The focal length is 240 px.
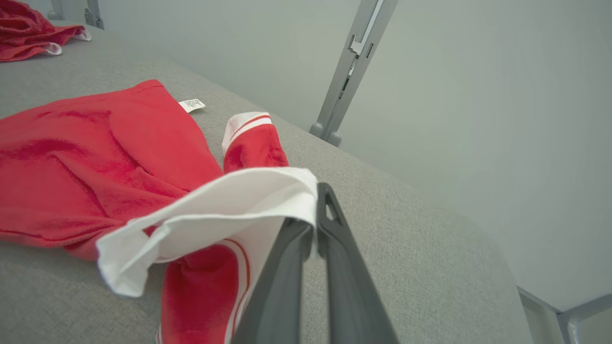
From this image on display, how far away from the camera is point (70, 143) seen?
0.22 metres

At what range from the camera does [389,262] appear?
0.862ft

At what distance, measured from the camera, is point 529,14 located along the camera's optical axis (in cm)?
41.0

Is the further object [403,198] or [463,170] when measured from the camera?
[463,170]

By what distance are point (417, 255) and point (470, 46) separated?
1.487 feet

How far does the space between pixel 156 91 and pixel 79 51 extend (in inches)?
8.30

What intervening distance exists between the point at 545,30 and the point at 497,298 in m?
0.49

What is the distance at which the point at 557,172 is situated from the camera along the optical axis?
1.670ft

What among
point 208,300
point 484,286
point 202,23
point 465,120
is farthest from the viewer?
point 202,23

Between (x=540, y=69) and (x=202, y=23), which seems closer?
(x=540, y=69)

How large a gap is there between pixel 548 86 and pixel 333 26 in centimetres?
46.9

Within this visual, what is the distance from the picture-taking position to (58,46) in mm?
352

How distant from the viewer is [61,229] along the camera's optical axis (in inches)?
6.39

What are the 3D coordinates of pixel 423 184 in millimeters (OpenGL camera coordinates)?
(334, -41, -660)

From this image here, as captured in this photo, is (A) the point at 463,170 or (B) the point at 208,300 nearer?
(B) the point at 208,300

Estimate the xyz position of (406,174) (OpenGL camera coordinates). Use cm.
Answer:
(28.7, -1.2, -66.9)

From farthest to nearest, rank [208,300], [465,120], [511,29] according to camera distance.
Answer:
1. [465,120]
2. [511,29]
3. [208,300]

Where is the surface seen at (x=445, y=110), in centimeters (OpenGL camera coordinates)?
(33.0, 14.1, -54.9)

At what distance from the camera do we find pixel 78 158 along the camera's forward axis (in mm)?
213

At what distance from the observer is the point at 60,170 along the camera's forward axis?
0.660 ft

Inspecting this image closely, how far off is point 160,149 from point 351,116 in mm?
515

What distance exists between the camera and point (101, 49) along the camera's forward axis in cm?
41.3

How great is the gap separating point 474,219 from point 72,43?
0.99m
